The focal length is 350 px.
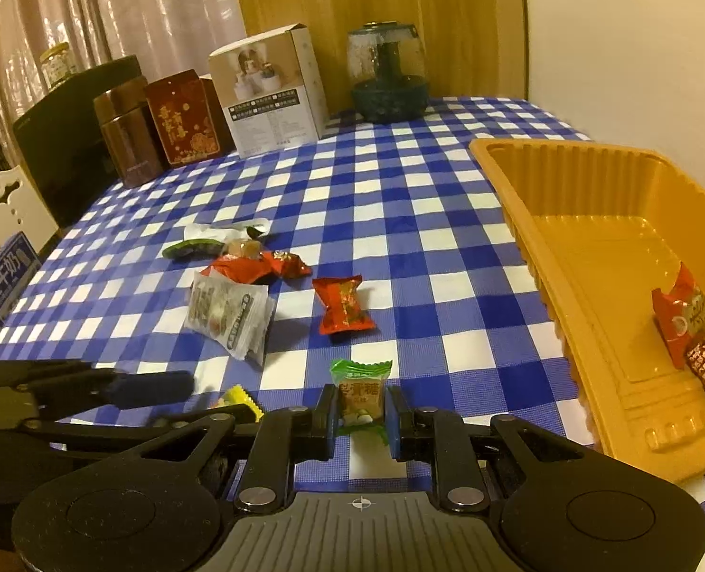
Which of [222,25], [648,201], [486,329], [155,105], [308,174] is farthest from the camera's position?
[222,25]

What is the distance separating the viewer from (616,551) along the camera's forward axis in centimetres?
3.2

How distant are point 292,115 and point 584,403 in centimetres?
49.5

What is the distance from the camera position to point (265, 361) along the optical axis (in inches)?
8.45

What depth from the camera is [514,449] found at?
0.07 meters

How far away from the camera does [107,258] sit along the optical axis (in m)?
0.37

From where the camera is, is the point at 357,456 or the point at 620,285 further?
the point at 620,285

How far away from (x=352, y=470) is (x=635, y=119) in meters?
0.48

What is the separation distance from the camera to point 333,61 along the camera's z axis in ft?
1.76

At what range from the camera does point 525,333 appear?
0.639 ft

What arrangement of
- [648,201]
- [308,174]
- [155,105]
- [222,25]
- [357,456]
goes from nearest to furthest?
[357,456]
[648,201]
[308,174]
[155,105]
[222,25]

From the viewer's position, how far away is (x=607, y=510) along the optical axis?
42 mm

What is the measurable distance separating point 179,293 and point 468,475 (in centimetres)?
28.9

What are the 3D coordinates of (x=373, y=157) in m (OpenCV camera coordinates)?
(0.026, -0.160, 0.422)

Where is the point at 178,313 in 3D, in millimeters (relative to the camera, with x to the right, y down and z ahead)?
(-143, 21, 268)

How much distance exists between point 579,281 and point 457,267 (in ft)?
0.30

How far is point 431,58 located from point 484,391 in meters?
0.60

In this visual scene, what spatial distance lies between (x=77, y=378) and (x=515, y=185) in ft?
1.07

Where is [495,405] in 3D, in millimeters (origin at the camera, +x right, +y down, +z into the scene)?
(74, 61, 165)

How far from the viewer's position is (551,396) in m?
0.16

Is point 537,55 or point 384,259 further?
point 537,55

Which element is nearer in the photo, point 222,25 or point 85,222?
point 85,222

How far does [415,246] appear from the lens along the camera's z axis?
0.899ft
